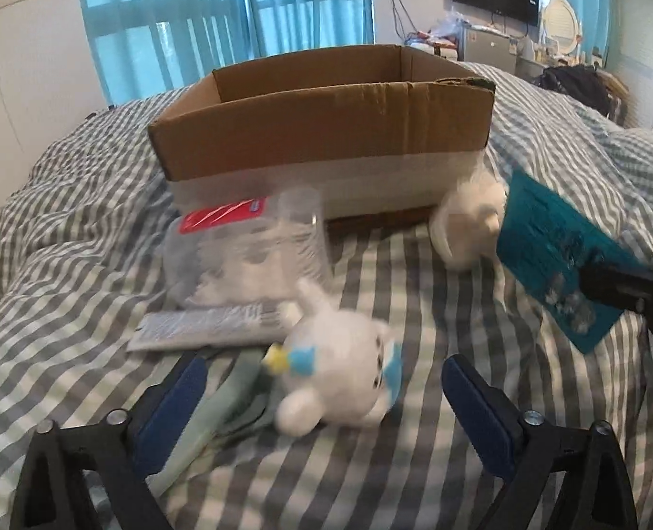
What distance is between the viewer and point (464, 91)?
132 mm

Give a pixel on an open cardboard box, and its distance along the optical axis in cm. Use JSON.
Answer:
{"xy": [320, 123], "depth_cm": 14.0}

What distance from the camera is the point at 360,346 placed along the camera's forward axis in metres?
0.093

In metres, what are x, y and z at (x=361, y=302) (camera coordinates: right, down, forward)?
(0.019, 0.020, 0.156)

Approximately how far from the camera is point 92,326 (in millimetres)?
141

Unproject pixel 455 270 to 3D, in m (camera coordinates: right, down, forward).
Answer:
(0.081, 0.003, 0.172)

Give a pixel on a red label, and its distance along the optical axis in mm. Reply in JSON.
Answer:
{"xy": [223, 216], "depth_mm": 141}

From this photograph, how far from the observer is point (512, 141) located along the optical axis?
24.9 centimetres

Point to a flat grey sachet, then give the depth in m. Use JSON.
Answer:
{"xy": [205, 323], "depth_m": 0.141}

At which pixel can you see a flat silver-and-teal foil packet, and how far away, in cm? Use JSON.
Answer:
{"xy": [553, 257], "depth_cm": 10.7}

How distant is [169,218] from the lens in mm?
222

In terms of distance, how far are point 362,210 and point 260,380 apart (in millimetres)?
120

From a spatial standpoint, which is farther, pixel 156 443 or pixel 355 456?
pixel 355 456

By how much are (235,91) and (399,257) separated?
0.807 ft

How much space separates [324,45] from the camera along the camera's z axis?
1.755 metres

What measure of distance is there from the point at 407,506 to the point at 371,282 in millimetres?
119

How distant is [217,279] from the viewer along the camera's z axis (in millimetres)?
145

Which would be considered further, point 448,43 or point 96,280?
point 448,43

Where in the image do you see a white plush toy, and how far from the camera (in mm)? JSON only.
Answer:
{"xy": [339, 361], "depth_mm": 88}

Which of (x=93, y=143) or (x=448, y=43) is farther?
(x=448, y=43)

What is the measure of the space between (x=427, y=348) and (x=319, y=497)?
3.53 inches

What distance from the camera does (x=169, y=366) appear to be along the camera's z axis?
0.440ft

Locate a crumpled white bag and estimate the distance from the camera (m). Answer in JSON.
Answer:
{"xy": [468, 223], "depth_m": 0.149}
